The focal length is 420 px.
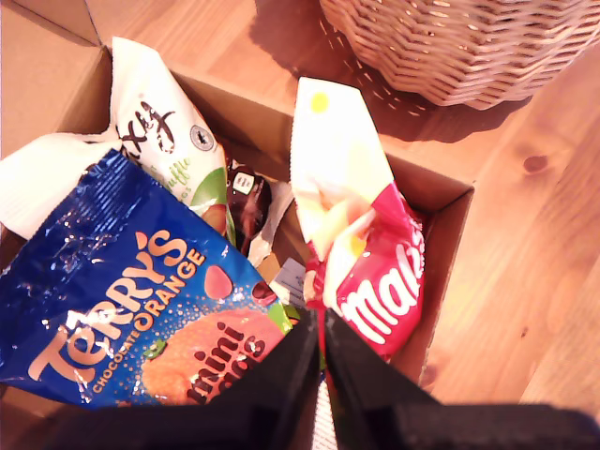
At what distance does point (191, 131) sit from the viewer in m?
0.212

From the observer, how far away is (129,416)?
0.185 ft

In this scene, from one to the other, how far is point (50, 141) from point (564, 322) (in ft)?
0.975

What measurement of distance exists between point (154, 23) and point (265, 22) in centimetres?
7.1

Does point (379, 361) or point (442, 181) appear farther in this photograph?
point (442, 181)

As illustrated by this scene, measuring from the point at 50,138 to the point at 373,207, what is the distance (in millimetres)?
150

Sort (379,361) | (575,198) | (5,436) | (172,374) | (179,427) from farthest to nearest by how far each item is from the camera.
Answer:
(575,198) → (5,436) → (172,374) → (379,361) → (179,427)

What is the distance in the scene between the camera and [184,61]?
26.9 cm

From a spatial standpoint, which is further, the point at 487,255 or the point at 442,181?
the point at 487,255

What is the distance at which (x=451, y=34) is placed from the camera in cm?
21.6

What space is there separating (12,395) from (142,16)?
236mm

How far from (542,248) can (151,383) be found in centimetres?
23.6

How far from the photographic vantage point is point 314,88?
0.197 meters

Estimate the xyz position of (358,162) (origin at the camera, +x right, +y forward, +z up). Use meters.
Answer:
(0.024, 0.192, 0.031)

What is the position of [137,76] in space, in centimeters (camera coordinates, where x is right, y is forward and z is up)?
(-8.0, 20.0, 7.2)

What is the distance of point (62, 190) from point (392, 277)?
0.503 feet

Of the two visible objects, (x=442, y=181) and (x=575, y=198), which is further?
(x=575, y=198)

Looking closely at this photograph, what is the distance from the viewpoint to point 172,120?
20.6cm

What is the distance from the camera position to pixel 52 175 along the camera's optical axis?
189 mm

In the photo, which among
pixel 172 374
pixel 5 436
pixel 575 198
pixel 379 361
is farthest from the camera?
pixel 575 198

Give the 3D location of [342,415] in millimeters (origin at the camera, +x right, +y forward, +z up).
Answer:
(8, 96, -42)

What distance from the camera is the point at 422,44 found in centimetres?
22.3

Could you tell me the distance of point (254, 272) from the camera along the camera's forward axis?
21.0 centimetres
